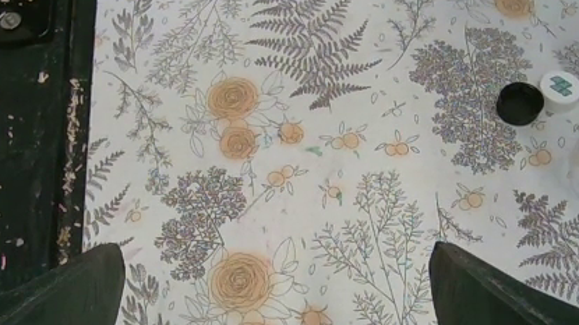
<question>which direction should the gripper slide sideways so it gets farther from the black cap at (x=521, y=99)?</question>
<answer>left</answer>
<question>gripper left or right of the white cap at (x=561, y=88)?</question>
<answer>left</answer>
